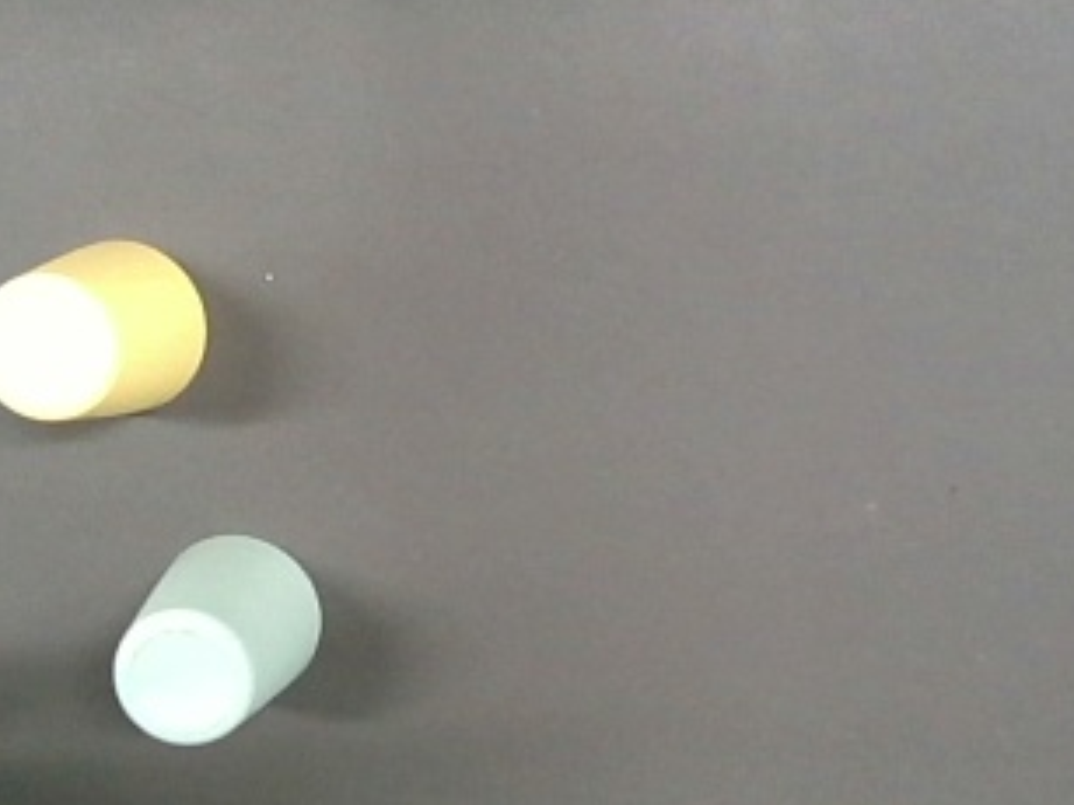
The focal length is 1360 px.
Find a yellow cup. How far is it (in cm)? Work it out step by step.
Position in the image: (99, 330)
Opposite edges: (64, 258), (116, 414)
Size in the image = √((116 − 64)² + (414 − 258)²) = 164 px
Physical size ≈ 6.4 cm
Depth = focal length × physical size / size in the image = 1360 × 6.4 / 164 = 53.1 cm
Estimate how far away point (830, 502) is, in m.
0.60
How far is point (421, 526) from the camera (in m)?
0.61
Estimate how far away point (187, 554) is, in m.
0.61
